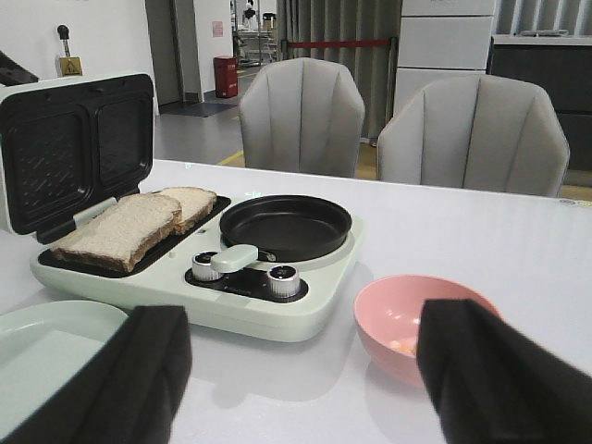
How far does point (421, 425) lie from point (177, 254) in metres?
0.305

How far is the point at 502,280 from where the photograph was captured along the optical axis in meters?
0.579

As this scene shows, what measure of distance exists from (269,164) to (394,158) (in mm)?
691

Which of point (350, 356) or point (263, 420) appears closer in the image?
point (263, 420)

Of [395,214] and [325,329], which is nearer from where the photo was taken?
[325,329]

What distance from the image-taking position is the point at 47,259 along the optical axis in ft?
1.689

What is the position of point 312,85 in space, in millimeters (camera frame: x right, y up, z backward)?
(74, 498, -1808)

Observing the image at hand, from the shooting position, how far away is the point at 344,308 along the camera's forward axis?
52.2cm

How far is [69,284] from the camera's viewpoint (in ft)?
1.643

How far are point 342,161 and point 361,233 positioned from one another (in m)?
1.249

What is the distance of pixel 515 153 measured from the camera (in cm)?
121.3

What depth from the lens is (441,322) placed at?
0.092 m

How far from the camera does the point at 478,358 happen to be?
81 millimetres

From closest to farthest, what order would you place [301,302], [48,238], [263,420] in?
1. [263,420]
2. [301,302]
3. [48,238]

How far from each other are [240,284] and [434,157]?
39.28 inches

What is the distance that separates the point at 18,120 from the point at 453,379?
49.0cm

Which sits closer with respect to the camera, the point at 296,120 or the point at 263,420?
the point at 263,420

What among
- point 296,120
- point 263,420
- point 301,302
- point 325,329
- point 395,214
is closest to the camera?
point 263,420

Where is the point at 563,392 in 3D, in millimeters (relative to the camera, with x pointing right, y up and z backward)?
(38, -26, -65)

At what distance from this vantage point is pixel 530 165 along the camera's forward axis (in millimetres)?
1169

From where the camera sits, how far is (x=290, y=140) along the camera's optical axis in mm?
1858

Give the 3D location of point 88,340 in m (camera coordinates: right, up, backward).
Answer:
(-0.209, -0.132, -0.467)

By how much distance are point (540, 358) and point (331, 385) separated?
36.8cm
